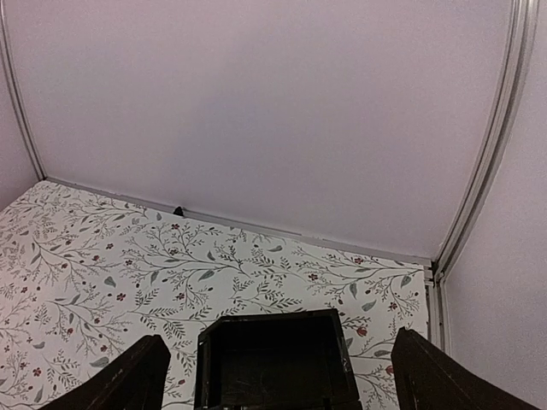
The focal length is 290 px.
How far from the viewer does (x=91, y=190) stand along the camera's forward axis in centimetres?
69.7

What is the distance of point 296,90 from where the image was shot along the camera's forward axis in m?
0.424

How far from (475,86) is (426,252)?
323 millimetres

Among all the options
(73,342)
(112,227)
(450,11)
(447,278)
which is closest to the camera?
(450,11)

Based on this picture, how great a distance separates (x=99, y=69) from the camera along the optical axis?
0.501 m

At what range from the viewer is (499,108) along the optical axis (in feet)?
1.042

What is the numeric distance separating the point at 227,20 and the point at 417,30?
0.918 feet

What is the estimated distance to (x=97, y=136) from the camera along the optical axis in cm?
60.8

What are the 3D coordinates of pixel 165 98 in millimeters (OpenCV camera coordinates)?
(-205, -197, 498)

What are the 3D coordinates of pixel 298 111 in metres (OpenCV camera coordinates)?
(0.038, -0.144, 0.442)

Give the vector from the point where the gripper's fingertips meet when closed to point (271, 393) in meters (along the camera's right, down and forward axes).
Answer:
(-0.005, 0.184, 0.217)

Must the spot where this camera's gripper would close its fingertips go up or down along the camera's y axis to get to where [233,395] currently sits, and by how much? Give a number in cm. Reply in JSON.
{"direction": "down", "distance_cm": 18.8}

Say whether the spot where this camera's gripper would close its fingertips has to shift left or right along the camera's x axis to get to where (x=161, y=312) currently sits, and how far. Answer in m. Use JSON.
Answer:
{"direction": "left", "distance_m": 0.177}

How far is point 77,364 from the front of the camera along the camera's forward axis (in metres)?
0.317

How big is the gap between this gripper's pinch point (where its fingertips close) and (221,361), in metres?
0.307

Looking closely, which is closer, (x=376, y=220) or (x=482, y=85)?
(x=482, y=85)

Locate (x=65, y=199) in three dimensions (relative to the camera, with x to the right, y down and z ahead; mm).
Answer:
(-575, -10, 660)

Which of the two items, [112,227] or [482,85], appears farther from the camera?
[112,227]

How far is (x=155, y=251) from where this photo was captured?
52.0 centimetres

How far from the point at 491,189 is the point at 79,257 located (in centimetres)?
75.8

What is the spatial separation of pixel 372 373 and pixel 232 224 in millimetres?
387

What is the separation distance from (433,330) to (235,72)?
0.524 meters

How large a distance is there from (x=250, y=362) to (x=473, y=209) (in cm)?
41.9

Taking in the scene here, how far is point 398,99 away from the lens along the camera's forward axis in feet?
1.252

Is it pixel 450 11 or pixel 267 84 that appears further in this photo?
pixel 267 84

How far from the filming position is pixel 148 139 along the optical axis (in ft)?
1.858

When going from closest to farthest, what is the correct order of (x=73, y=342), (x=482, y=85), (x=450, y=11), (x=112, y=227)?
(x=450, y=11), (x=482, y=85), (x=73, y=342), (x=112, y=227)
